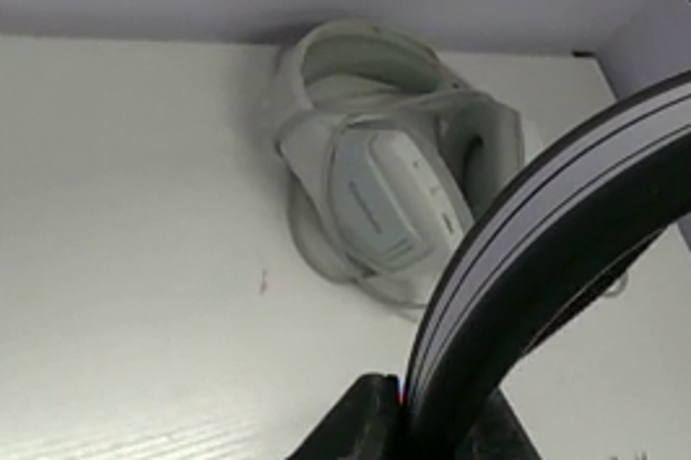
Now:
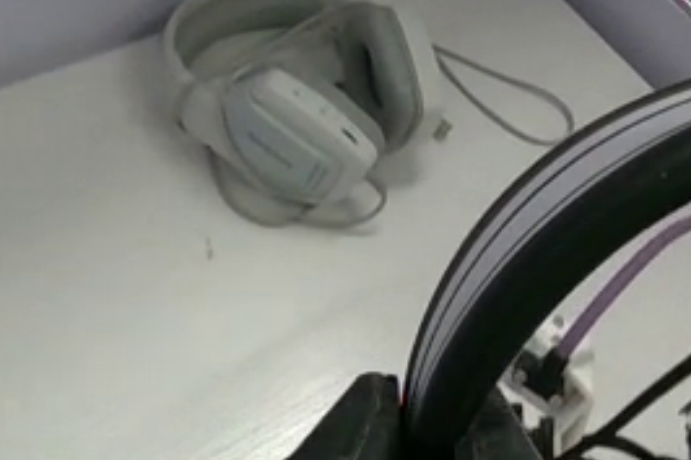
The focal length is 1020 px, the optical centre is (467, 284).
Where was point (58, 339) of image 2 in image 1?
[91, 324]
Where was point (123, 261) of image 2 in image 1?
[178, 265]
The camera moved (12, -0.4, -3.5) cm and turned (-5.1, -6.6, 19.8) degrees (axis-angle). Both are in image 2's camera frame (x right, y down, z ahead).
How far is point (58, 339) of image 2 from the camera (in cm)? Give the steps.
In image 1: (91, 324)
Lens distortion: small
Corrected for the turn = (91, 324) rotated by (5.1, 6.6, -19.8) degrees = (238, 336)
Shift in x = 238 - 58 = 180 px
Pixels from centre = 238 - 467 = -229 px
Depth = (focal length * move right - pixels from centre * move ahead) / shift = (1020 * 12 - (-229) * (-3.5)) / 180 = (12240 - 801.5) / 180 = 11438.5 / 180 = 63.5 cm
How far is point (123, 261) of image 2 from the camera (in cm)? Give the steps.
In image 1: (178, 265)
Lens distortion: small
Corrected for the turn = (178, 265) rotated by (5.1, 6.6, -19.8) degrees = (294, 254)
Shift in x = 294 - 123 = 171 px
Pixels from centre = 294 - 467 = -173 px
Depth = (focal length * move right - pixels from centre * move ahead) / shift = (1020 * 12 - (-173) * (-3.5)) / 171 = (12240 - 605.5) / 171 = 11634.5 / 171 = 68.0 cm
